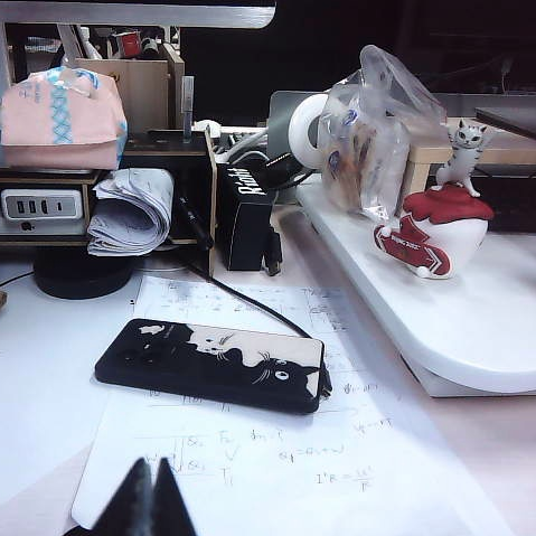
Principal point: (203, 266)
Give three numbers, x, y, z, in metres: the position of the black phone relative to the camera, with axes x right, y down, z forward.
(0.008, 0.073, 0.386)
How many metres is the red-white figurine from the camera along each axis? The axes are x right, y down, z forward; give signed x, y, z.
(0.173, -0.028, 0.386)
